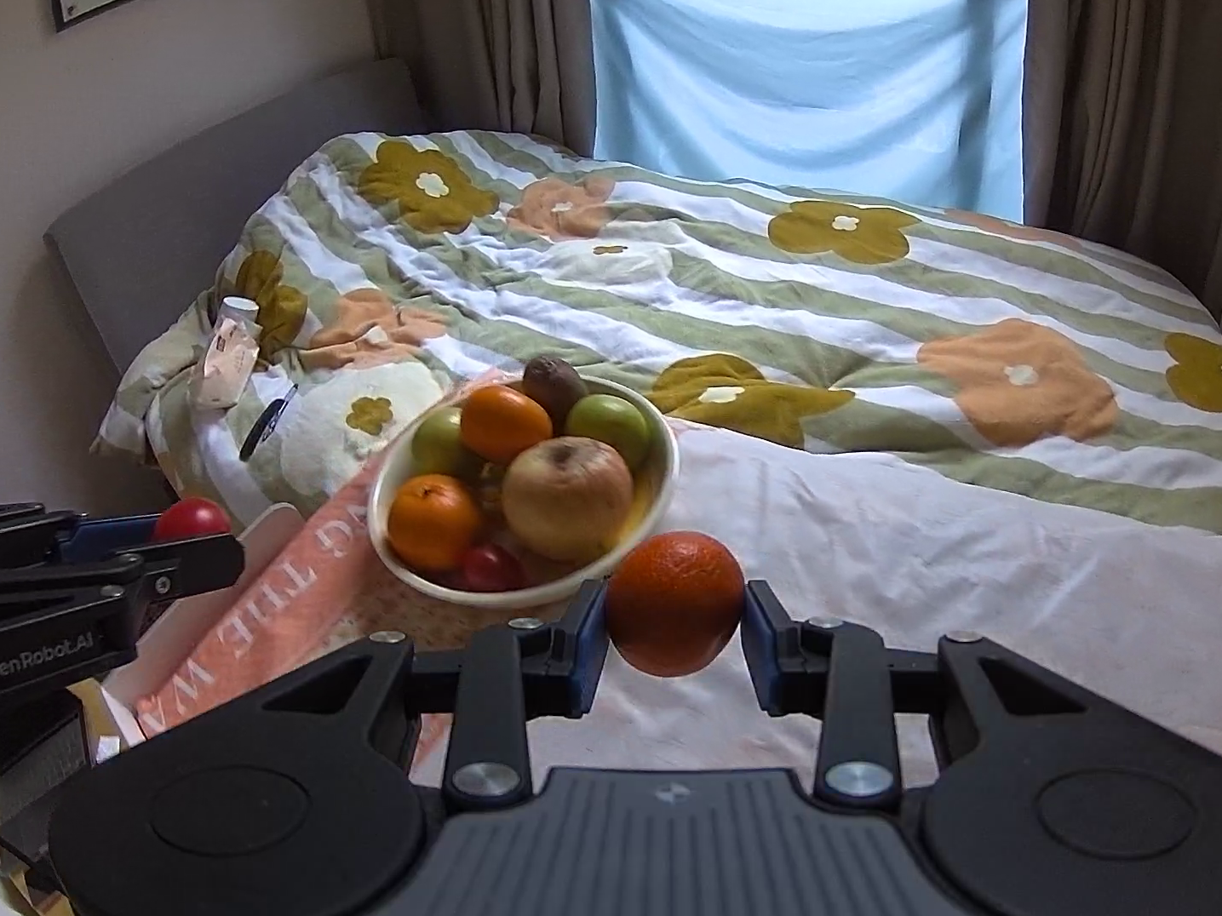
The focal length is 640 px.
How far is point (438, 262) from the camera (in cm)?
114.3
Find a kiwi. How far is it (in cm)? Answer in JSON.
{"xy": [555, 384], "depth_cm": 41.1}
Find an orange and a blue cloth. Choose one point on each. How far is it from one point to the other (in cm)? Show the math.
Orange: pixel (673, 599), depth: about 12.9 cm
Blue cloth: pixel (787, 65), depth: about 136.8 cm
Gap across the image: about 102.4 cm
Depth gap = 136.8 - 12.9 = 123.9 cm
Total distance = sqrt(gap across the image^2 + depth gap^2) = sqrt(102.4^2 + 123.9^2) = 160.7 cm
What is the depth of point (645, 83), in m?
1.534
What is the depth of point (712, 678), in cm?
31.4
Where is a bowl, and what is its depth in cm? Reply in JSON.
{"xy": [659, 472], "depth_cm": 39.3}
